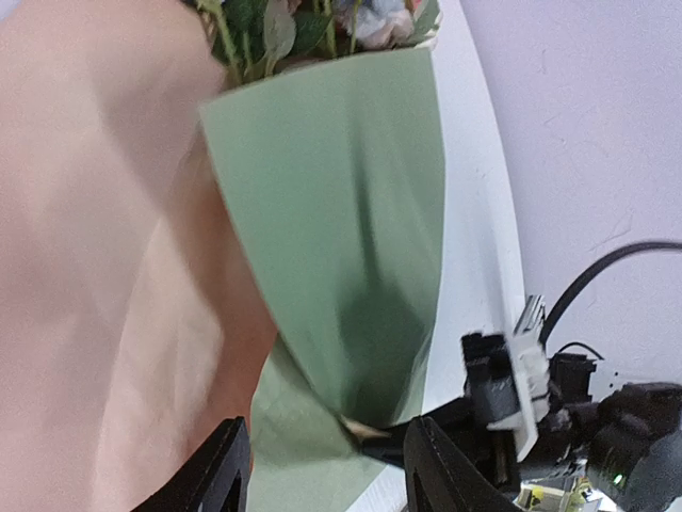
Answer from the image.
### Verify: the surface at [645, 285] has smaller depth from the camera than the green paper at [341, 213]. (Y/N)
N.

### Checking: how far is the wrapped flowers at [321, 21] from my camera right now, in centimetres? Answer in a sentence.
The camera sees the wrapped flowers at [321, 21] at a depth of 18.9 centimetres.

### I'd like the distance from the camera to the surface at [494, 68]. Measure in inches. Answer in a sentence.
The surface at [494, 68] is at a depth of 21.9 inches.

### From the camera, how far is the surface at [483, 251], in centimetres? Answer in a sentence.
The range from the camera to the surface at [483, 251] is 47.1 centimetres.

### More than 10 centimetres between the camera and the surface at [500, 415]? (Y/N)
Y.

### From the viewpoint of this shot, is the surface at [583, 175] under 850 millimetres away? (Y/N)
Y.

